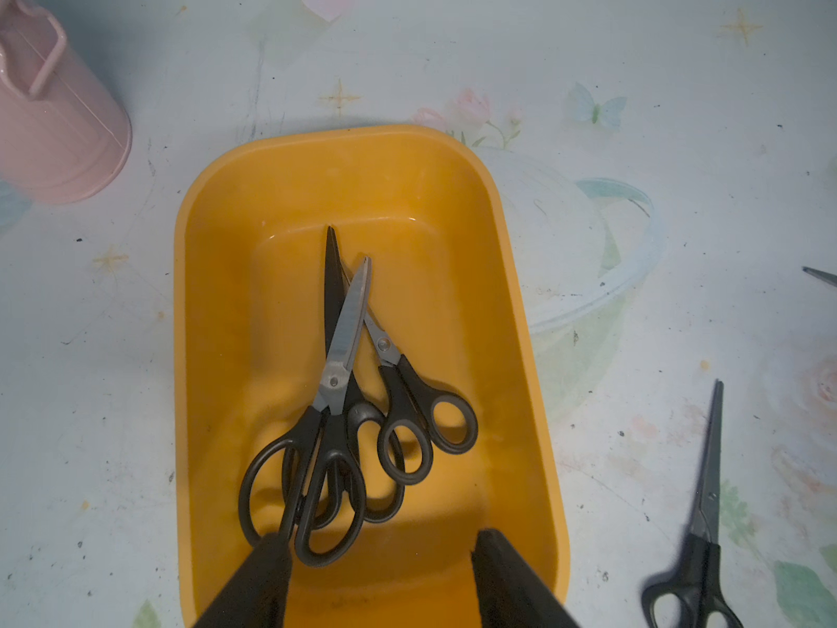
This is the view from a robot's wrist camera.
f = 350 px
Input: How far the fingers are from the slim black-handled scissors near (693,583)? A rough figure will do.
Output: 0.23 meters
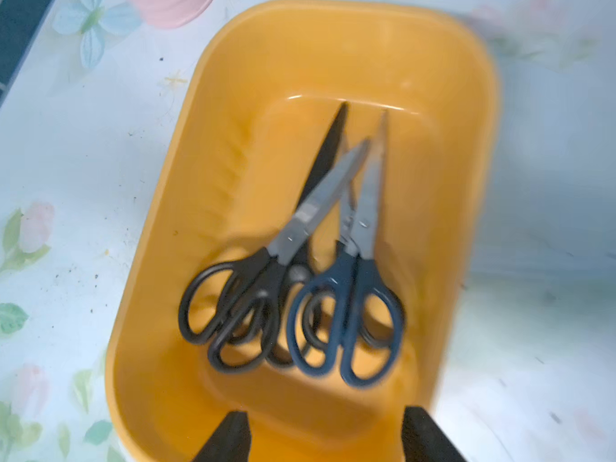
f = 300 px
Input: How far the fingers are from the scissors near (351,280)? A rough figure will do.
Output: 0.10 meters
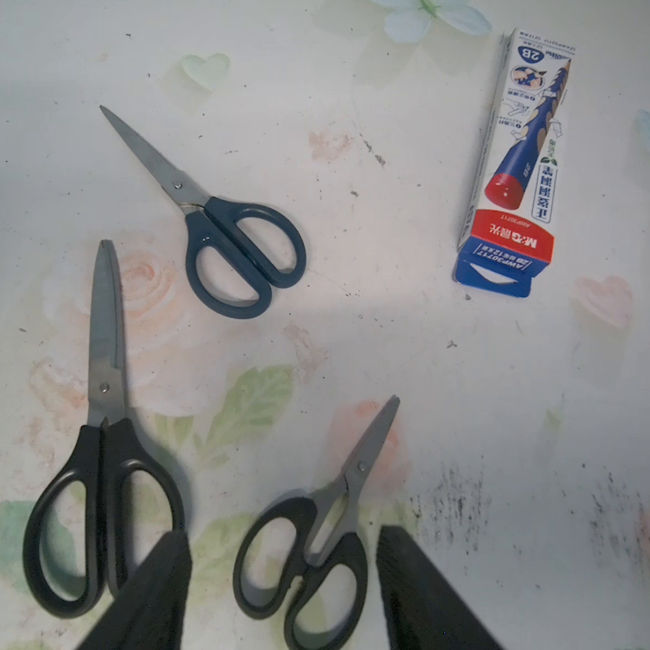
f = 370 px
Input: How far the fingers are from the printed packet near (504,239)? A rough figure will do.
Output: 0.20 meters
